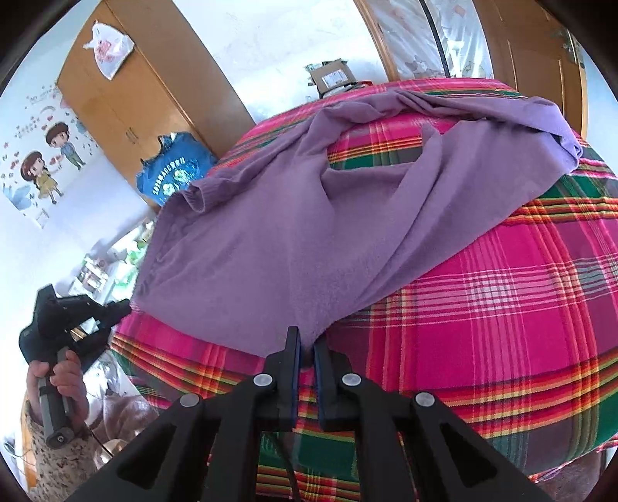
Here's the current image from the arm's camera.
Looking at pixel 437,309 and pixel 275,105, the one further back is pixel 275,105.
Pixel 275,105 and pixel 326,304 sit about 165.8 cm from each other.
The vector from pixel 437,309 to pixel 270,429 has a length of 10.8 cm.
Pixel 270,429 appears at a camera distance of 6.7 cm.
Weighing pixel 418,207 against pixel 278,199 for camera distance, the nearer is pixel 418,207.
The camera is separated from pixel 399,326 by 12.7 cm.
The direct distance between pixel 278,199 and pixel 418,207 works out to 13.1 cm.
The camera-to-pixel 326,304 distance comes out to 13.4 cm.
